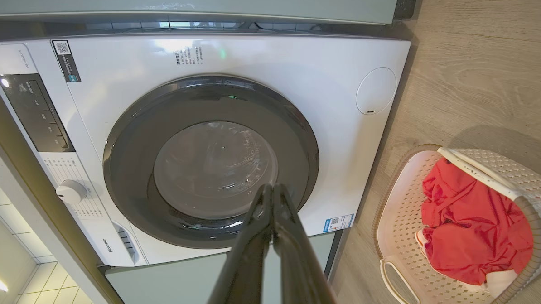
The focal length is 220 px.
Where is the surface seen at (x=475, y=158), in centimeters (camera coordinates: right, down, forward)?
(30.3, 1.0, 32.1)

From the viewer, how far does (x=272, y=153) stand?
0.559 meters

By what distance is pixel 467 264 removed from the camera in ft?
1.241

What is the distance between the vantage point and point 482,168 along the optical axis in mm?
294

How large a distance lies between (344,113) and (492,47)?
0.288 m

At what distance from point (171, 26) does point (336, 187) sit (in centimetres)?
57.9

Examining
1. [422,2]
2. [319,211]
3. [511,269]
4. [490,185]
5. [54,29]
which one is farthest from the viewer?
[319,211]

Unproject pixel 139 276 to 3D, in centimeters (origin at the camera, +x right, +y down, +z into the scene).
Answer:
(-41.0, 39.0, 67.9)

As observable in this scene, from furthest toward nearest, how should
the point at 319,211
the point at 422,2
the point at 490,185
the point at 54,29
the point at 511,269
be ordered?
the point at 319,211 > the point at 422,2 > the point at 54,29 > the point at 511,269 > the point at 490,185

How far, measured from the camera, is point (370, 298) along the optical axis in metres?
0.783

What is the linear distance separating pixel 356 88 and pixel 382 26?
0.490ft

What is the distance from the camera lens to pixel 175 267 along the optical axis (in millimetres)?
693

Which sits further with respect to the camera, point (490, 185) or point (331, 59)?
point (331, 59)

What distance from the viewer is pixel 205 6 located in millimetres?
394

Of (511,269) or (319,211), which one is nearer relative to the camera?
(511,269)

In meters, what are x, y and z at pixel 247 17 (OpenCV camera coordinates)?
(-0.045, -0.254, 0.419)

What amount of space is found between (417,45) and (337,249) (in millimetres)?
818

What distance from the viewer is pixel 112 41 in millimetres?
377

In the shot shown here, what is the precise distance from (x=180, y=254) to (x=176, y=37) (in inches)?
22.97

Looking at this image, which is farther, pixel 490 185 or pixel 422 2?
pixel 422 2

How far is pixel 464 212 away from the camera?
38.1 centimetres

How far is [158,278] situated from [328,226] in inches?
23.05

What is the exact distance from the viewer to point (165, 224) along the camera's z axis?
1.840 feet
